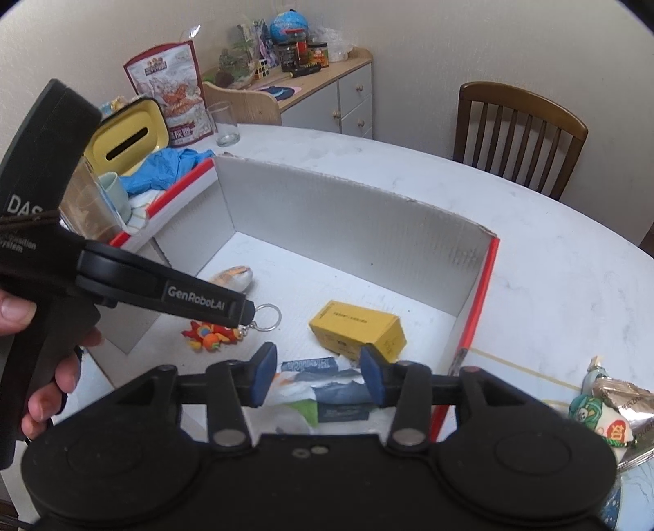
I need the actual distance from the round printed pouch seen at x=232, y=275 to the red toy keychain seen at x=209, y=333, not the on-screen one.
2.4 inches

I need the actual distance from the yellow box seen at x=360, y=331 to the chair seen at x=523, y=103, not the on-screen one.
37.7 inches

If you measured the yellow box with a tape, what would you get along its longest side?
3.1 inches

Okay, the round printed pouch versus the yellow box: which one's closer to the camera?
the yellow box

Nearer to camera: the chair, or the red toy keychain?
the red toy keychain

